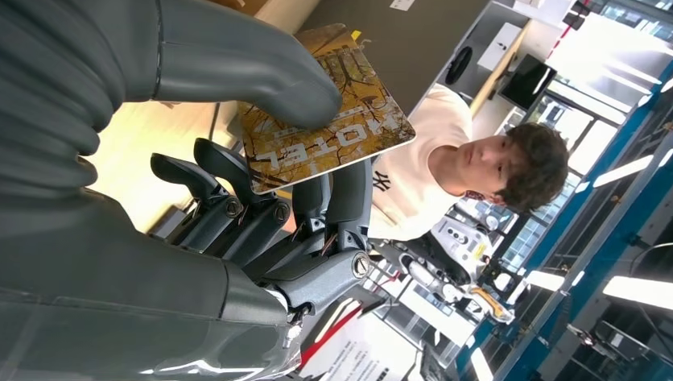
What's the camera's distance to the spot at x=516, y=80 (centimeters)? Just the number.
282.0
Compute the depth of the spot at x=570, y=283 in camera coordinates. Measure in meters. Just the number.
3.546
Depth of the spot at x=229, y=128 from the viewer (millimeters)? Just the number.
511
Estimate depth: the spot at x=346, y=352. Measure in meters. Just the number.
6.266
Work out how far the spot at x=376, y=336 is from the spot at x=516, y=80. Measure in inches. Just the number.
194.9
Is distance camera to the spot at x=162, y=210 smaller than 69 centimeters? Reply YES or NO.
YES.
